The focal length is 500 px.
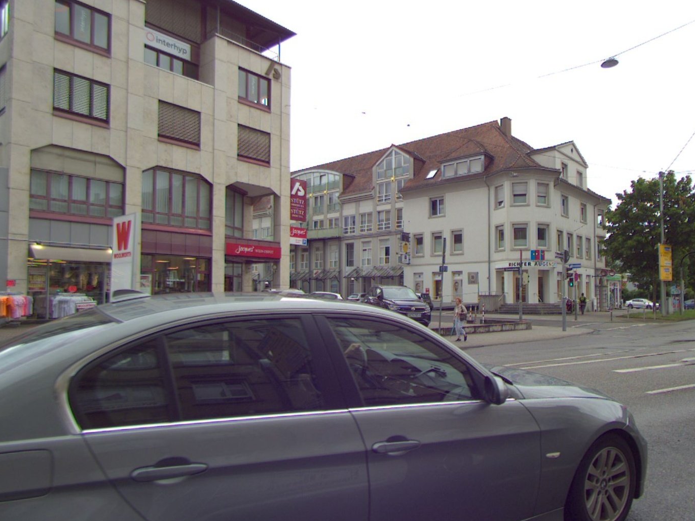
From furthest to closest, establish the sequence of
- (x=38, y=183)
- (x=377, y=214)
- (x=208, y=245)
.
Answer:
(x=377, y=214), (x=208, y=245), (x=38, y=183)

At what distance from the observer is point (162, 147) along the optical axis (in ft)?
80.0

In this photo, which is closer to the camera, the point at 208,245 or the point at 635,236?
the point at 208,245

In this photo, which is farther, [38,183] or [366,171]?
[366,171]

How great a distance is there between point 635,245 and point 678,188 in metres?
4.86

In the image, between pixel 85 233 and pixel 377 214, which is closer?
pixel 85 233

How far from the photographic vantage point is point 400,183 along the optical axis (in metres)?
48.1

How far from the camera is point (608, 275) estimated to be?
195 ft

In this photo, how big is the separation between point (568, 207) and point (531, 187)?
27.4 feet

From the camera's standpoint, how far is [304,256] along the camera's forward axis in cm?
5955

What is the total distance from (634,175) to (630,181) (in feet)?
2.14

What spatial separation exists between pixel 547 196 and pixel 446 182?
8967 millimetres

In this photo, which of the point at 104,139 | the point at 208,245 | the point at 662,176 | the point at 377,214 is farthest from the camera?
the point at 377,214

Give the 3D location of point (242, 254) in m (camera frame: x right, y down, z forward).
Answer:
(-6.15, -0.31, 30.04)

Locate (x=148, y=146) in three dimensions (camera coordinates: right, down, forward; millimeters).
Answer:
(-9110, -5007, 23845)

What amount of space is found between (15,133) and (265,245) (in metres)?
12.0

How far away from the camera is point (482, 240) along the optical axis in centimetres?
4174

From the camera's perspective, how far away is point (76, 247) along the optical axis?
69.7 feet

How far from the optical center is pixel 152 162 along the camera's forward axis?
24.1 meters

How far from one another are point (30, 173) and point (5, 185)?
4.15ft

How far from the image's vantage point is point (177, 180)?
2532 cm

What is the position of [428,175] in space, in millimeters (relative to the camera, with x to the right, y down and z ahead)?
(7480, -7511, 45873)

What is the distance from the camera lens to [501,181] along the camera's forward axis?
39929 mm
